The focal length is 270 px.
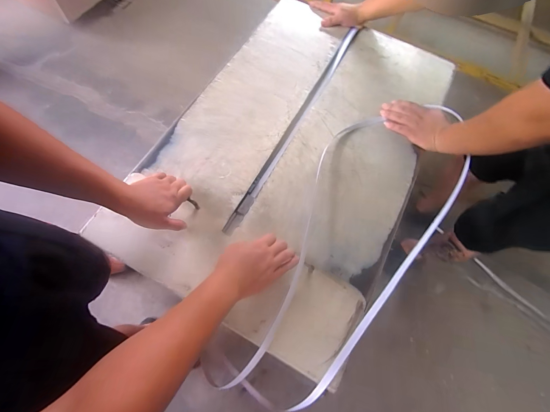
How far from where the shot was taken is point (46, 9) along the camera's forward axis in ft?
4.553

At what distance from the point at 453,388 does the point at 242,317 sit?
45.20 inches

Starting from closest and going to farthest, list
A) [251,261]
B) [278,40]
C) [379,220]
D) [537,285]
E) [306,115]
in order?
[251,261], [379,220], [306,115], [278,40], [537,285]

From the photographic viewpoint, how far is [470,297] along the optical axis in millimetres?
1295

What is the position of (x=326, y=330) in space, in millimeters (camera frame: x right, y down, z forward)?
(93, 225, 502)

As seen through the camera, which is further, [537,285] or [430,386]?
[537,285]

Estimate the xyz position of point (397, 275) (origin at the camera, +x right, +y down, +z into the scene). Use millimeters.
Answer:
(230, 130, 520)

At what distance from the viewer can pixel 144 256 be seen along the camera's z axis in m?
0.534

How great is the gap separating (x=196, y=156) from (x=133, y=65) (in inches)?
52.79

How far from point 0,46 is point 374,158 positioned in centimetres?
216.1

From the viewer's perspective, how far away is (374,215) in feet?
1.945

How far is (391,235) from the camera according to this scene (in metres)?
0.580

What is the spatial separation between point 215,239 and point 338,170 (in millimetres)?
319

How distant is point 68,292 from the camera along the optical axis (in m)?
0.562

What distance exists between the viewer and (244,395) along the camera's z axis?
1073 millimetres

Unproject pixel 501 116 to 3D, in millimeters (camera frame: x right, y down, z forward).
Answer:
(373, -149, 451)

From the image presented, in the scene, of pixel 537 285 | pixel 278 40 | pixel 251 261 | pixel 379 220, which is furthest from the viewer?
pixel 537 285

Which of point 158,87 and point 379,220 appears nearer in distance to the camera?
point 379,220

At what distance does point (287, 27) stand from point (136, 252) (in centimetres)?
75.7

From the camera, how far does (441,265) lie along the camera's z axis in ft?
4.353

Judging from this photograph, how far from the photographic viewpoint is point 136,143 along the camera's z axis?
1.366 meters

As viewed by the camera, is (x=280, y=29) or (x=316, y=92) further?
(x=280, y=29)

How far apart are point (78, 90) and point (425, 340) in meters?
2.122
